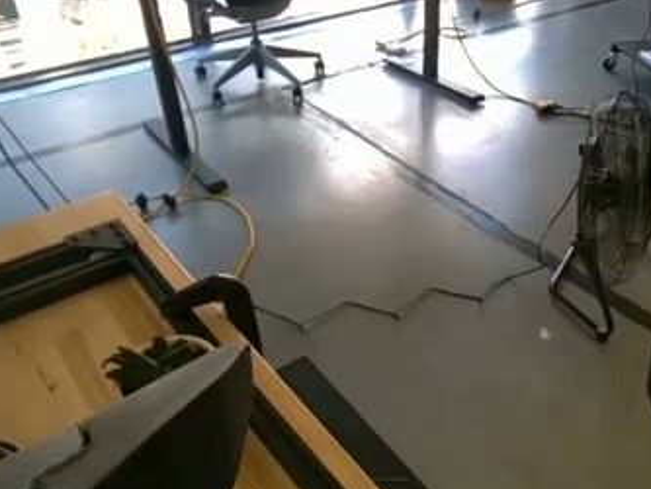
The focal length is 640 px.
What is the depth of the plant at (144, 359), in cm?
43.9
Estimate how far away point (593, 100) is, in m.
3.223
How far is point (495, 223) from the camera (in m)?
2.310
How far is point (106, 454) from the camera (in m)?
0.065
